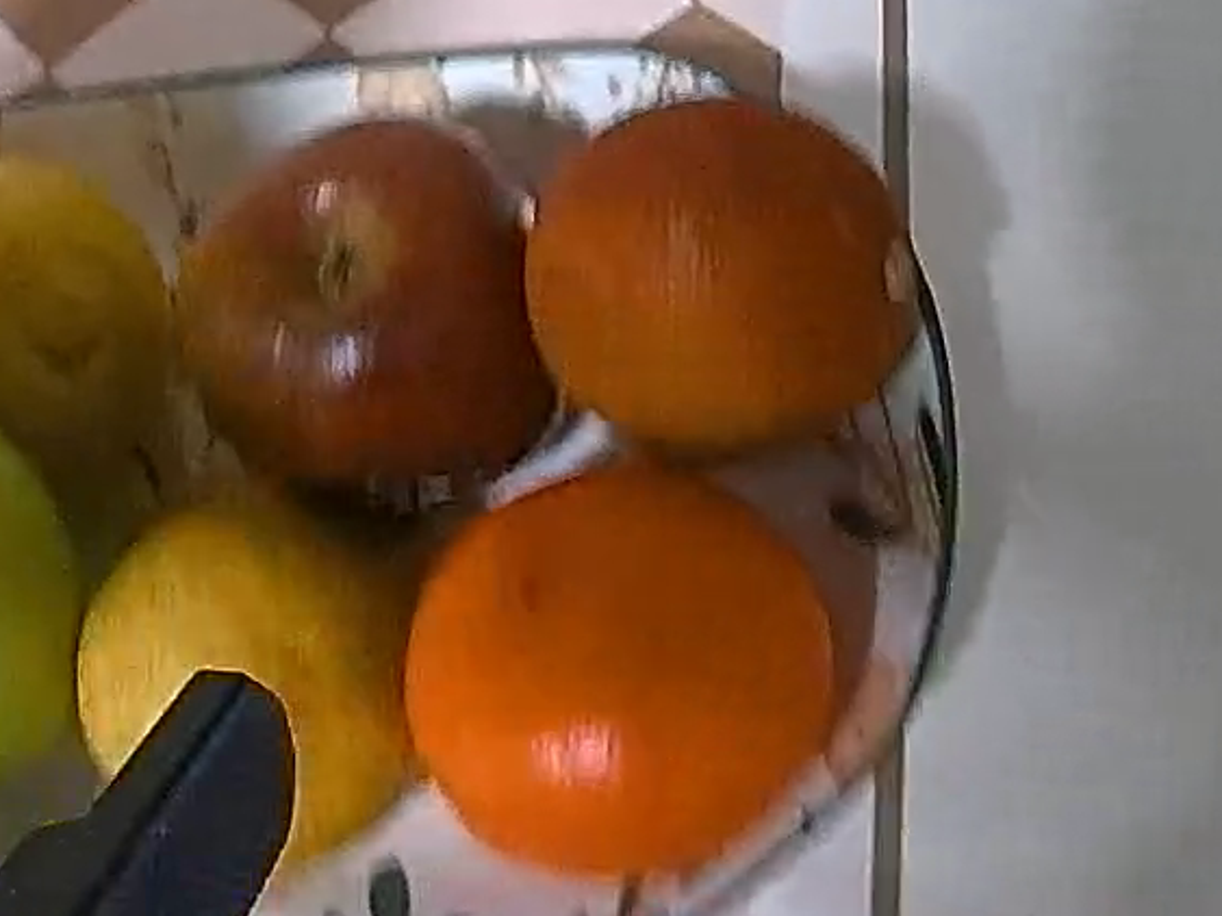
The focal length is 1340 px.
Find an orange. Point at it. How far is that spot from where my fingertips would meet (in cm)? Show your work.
Where the fingertips would meet: at (807, 684), depth: about 12.9 cm
Orange: at (615, 671), depth: about 16.9 cm
Ahead = object depth - fingertip depth = 16.9 - 12.9 = 4.0 cm
Right of the fingertips: about -2.5 cm
Down from the fingertips: about 1.0 cm
Straight-line distance = sqrt(ahead^2 + right^2 + down^2) = sqrt(4.0^2 + (-2.5)^2 + 1.0^2) = 4.8 cm
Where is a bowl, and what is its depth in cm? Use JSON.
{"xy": [934, 361], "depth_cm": 20.6}
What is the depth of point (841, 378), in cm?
18.4
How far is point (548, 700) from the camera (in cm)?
16.9
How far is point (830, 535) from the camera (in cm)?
20.9
